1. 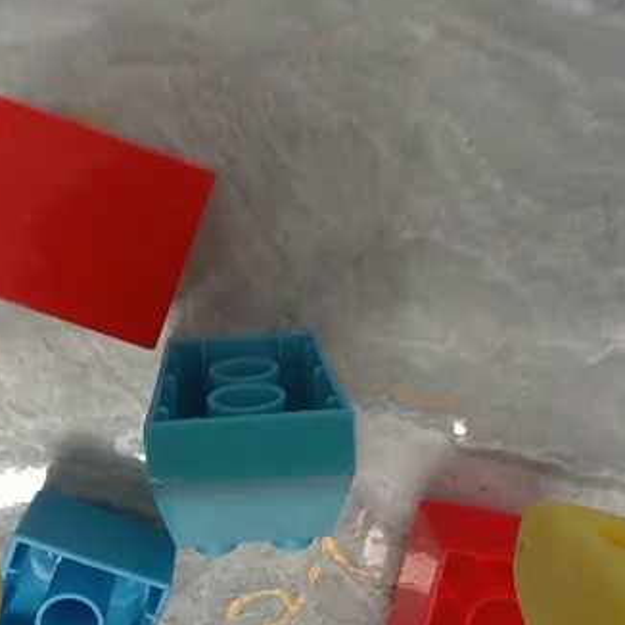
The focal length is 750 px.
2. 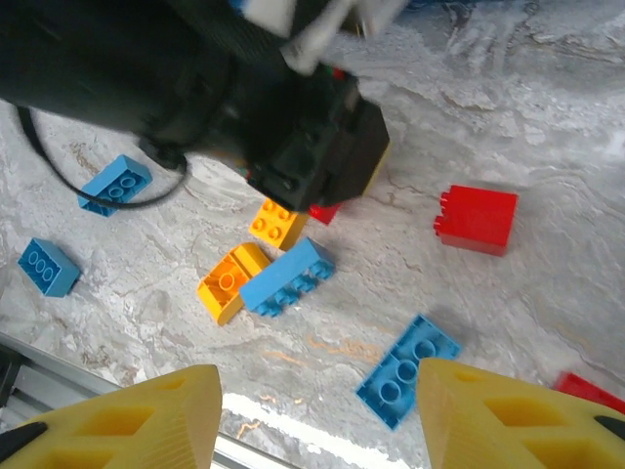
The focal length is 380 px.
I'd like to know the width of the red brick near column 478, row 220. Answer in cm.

4.0 cm or so.

